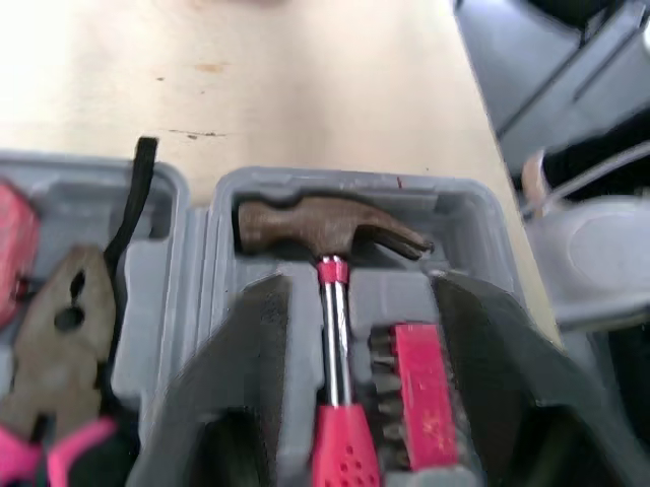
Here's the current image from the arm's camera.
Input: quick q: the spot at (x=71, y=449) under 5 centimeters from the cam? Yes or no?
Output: no
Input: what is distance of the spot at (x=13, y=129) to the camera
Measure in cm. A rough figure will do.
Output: roughly 17 centimeters
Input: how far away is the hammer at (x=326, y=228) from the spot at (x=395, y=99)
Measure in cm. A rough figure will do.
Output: roughly 10 centimeters
